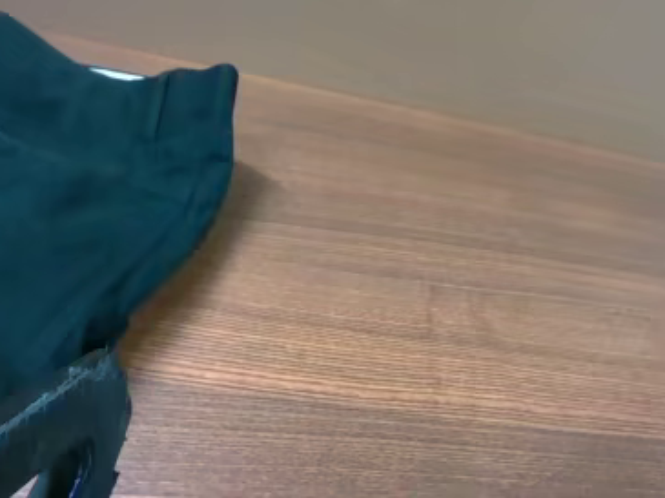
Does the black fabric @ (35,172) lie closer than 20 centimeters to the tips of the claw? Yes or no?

No

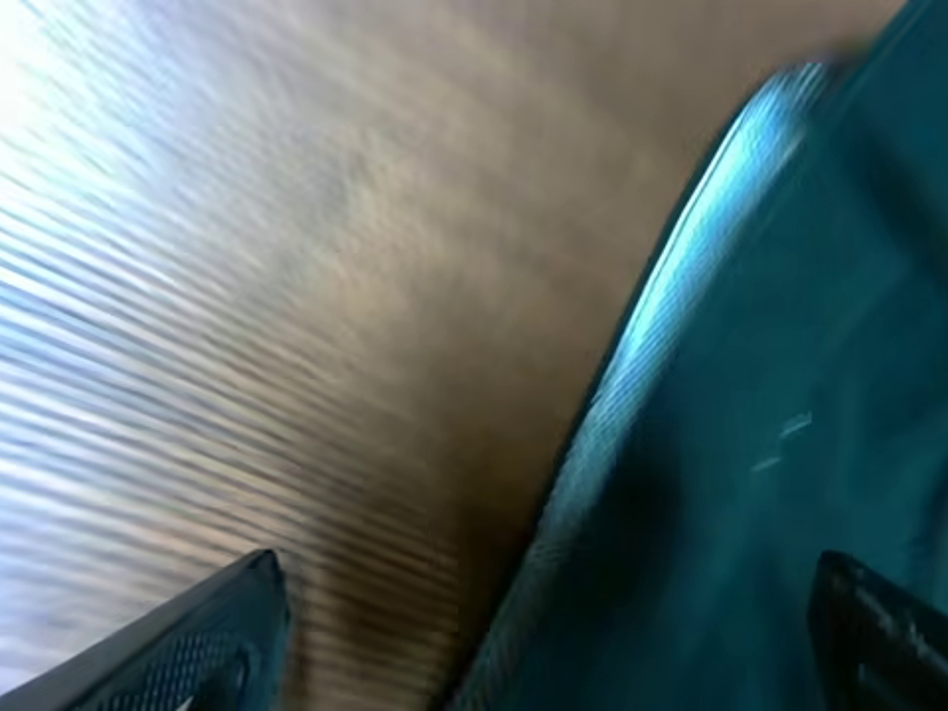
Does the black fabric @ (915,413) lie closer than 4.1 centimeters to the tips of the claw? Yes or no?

No

